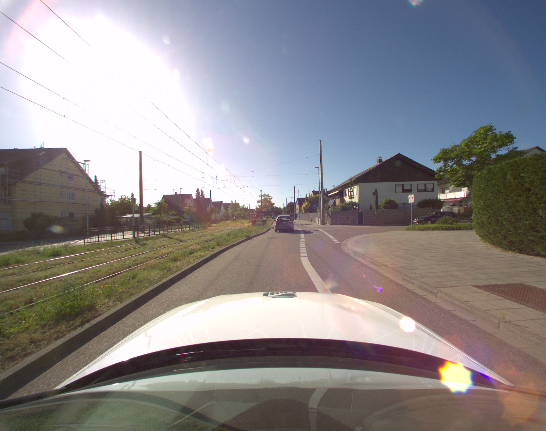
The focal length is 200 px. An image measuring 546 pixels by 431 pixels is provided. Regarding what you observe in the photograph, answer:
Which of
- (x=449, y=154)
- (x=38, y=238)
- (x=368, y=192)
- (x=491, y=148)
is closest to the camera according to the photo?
(x=491, y=148)

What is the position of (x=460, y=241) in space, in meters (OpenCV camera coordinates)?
(7.78, 1.15, 8.65)

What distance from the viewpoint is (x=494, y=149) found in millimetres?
12570

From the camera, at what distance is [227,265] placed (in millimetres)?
6386

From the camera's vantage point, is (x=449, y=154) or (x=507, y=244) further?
(x=449, y=154)

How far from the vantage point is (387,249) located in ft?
26.6

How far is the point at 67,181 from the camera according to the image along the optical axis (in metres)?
28.8

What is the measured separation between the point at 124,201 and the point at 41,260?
56930 mm

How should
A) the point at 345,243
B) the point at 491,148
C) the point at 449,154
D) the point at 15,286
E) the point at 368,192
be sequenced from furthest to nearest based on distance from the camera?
1. the point at 368,192
2. the point at 449,154
3. the point at 491,148
4. the point at 345,243
5. the point at 15,286

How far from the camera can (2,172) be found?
79.4 feet

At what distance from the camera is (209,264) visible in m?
6.48

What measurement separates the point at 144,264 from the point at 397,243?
10285 mm

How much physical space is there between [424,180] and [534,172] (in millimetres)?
28905

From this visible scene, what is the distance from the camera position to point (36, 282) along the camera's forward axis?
513 centimetres

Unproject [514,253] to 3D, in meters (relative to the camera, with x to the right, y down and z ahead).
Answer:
(6.91, 1.14, 5.95)

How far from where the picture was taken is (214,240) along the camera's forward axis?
12428 mm

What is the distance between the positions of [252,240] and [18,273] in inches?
347

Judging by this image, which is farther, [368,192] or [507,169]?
[368,192]

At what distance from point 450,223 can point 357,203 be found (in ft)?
47.4

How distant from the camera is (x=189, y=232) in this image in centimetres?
2196

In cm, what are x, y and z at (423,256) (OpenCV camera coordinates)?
(463, 131, 646)

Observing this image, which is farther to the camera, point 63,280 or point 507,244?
point 507,244

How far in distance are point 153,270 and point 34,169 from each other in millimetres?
32586
